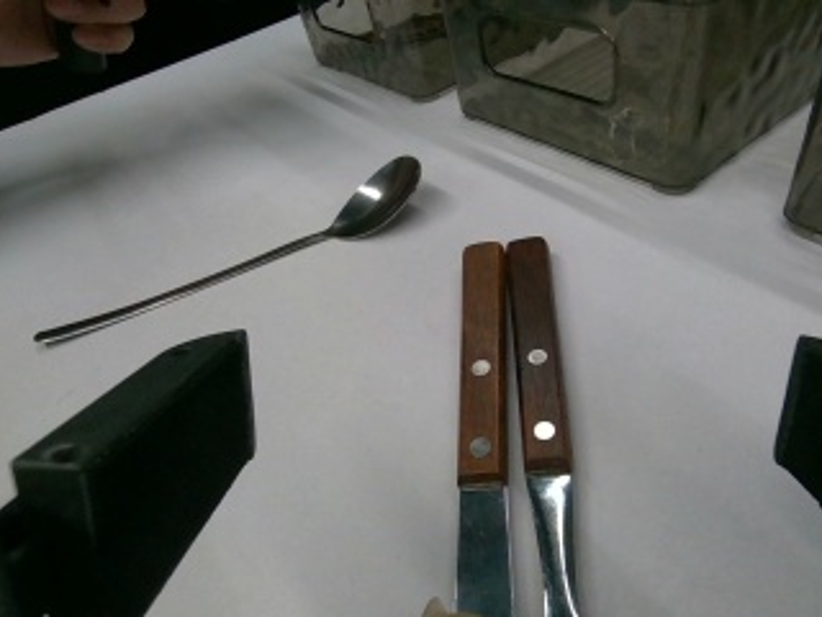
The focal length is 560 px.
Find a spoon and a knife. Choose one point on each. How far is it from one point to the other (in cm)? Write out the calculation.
Spoon: at (378, 199), depth ≈ 24.6 cm
Knife: at (543, 402), depth ≈ 16.0 cm
Offset across the image ≈ 9.5 cm
Depth offset = 24.6 − 16.0 = 8.6 cm
Total distance = √(offset across the image² + depth offset²) = √(9.5² + 8.6²) = 12.8 cm
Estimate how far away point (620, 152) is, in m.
0.240
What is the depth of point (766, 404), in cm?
15.6
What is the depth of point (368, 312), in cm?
21.7
